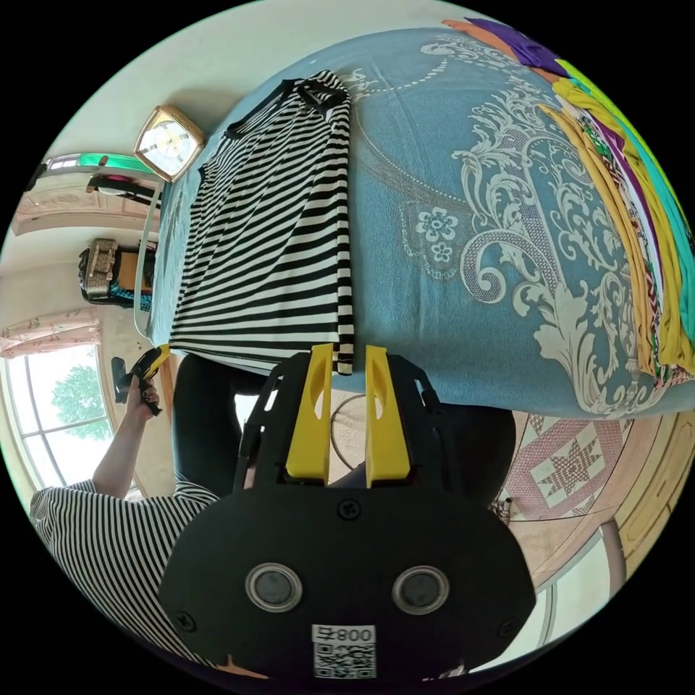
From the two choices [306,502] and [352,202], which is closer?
[306,502]

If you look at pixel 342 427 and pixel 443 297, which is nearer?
pixel 443 297

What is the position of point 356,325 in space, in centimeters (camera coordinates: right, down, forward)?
(1.0, -3.4, 25.9)

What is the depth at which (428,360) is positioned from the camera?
8.69 inches

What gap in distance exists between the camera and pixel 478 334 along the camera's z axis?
0.629 feet

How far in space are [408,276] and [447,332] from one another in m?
0.080

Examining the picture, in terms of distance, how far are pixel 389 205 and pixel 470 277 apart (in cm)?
14.4

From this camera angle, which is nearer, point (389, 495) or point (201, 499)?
point (389, 495)

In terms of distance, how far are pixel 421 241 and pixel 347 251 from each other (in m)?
0.097

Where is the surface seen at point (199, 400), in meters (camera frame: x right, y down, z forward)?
(-0.436, 0.143, 0.487)

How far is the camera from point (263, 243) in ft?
1.088

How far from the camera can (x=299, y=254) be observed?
0.936 ft

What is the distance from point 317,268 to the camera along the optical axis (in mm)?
274

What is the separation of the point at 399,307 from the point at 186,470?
2.221ft

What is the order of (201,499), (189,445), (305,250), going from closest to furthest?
(305,250) < (201,499) < (189,445)

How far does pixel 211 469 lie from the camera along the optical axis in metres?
0.421

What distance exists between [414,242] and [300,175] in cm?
26.2

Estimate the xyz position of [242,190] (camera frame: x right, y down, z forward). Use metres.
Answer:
(-0.261, -0.398, 0.365)

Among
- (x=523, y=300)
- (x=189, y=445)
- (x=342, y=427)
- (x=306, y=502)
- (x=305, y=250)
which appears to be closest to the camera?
(x=306, y=502)

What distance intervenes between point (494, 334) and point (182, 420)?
0.738 m

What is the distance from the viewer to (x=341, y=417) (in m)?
1.156

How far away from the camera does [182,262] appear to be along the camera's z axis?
1.963 feet

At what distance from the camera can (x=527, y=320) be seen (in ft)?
0.537
